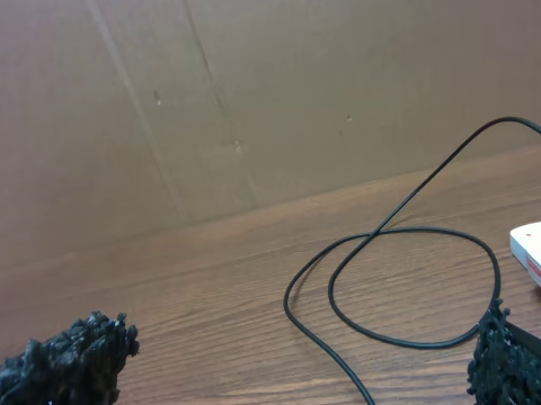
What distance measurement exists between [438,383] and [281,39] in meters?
0.482

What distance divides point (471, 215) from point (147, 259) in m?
0.495

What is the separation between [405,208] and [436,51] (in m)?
0.237

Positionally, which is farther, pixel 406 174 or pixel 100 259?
pixel 100 259

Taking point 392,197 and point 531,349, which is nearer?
point 531,349

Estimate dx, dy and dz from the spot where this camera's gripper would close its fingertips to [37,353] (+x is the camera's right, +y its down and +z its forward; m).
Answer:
(-0.052, -0.006, -0.022)

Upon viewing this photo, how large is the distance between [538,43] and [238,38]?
17.11 inches

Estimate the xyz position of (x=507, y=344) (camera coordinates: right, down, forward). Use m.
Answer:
(0.053, 0.032, 0.077)

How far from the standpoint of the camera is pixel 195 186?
0.666 meters

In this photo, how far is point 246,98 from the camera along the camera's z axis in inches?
23.10

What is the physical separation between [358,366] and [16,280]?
27.32 inches

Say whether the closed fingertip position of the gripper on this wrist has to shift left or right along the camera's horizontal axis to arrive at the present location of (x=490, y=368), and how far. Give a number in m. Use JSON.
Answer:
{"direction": "right", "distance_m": 0.045}

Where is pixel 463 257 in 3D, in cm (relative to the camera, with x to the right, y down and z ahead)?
(20.4, 5.8, 36.9)

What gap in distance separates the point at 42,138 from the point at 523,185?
76.7 centimetres

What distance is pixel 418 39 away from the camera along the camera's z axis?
510 mm

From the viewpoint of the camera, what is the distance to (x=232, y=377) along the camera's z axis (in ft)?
1.102

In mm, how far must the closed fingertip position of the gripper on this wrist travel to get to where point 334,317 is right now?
280

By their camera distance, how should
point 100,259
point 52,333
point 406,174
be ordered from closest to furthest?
1. point 52,333
2. point 406,174
3. point 100,259

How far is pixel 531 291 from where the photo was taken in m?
0.301

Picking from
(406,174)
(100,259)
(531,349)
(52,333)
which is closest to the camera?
(531,349)

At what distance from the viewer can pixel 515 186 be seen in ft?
1.487

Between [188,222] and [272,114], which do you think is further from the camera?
[188,222]

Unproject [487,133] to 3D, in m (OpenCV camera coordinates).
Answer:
(0.342, -0.109, 0.546)

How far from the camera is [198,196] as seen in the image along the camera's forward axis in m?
0.673

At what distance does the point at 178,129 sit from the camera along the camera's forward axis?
0.626 meters

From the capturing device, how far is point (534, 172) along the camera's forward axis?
1.525 ft

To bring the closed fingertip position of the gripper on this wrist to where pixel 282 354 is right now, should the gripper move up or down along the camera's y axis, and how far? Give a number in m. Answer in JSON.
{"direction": "down", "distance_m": 0.107}
